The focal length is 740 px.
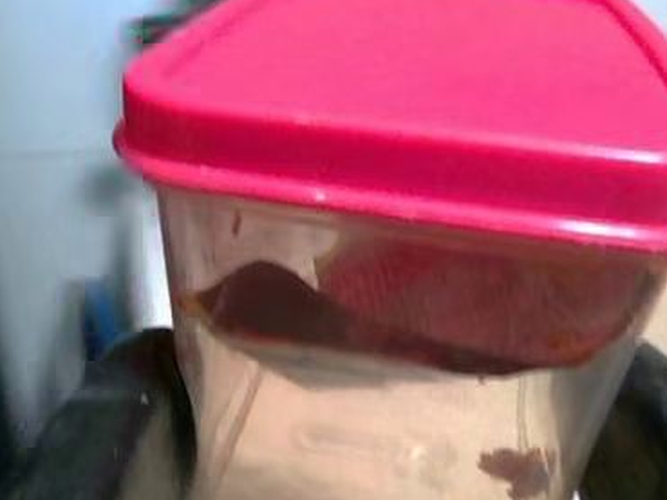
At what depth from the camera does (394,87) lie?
0.074 m

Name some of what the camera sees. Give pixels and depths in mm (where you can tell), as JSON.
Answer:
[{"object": "pink lid", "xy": [436, 96], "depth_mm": 72}, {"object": "clear container", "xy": [411, 430]}]

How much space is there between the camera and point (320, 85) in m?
0.074

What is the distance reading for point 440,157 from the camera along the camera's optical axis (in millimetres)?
63

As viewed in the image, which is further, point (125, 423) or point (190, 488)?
point (190, 488)

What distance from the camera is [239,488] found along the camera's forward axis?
0.103m

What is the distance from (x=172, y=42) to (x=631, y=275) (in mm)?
54

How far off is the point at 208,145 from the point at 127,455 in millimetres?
30

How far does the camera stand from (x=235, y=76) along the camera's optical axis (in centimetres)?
7.5

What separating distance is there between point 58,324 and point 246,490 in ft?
2.452

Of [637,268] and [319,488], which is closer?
[637,268]

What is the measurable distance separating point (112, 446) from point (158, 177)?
0.025 metres

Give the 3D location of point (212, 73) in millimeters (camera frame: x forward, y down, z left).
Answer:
(75, -18, 12)

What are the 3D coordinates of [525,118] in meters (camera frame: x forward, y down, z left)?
(0.067, -0.012, -0.017)

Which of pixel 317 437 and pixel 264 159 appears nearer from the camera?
pixel 264 159

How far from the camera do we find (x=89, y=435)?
0.068m

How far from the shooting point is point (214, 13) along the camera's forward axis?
9.8 cm

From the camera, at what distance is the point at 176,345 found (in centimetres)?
8.6
